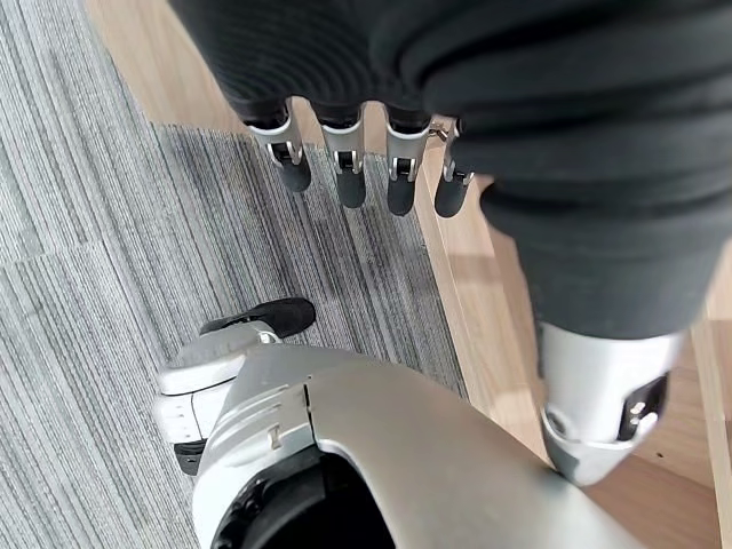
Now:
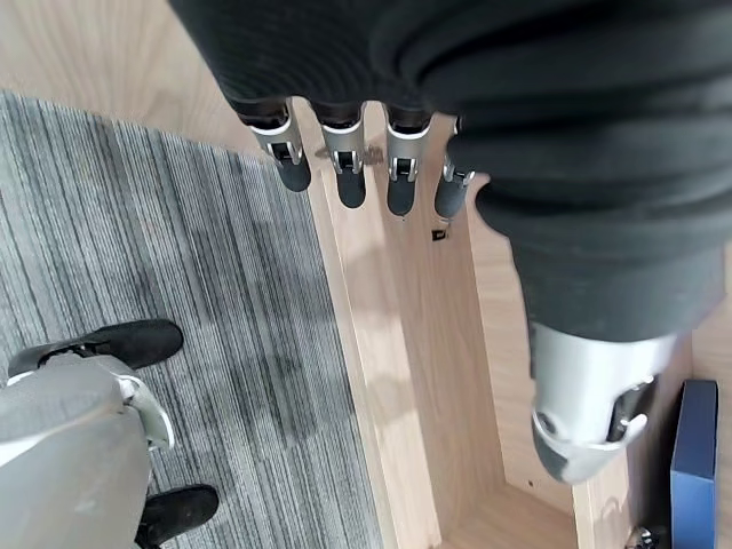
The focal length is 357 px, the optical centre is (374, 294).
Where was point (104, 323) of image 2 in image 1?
[259, 301]
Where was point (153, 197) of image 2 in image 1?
[285, 197]
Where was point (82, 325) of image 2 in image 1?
[245, 304]
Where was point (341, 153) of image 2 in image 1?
on the gripper
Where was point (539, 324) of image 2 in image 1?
on the gripper
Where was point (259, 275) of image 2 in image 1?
[369, 254]
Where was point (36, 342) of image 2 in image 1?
[215, 317]
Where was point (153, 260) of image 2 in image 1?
[289, 249]
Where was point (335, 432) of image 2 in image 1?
hidden
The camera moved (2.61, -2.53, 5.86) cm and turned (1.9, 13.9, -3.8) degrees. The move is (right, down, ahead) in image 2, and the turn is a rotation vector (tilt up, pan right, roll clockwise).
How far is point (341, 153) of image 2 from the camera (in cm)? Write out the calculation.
Match in image 1: it moves with the camera, so can't triangulate
Depth by eye ≈ 15.0 cm
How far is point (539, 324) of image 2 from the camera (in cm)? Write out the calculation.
Match in image 1: it moves with the camera, so can't triangulate
Depth by eye ≈ 7.6 cm
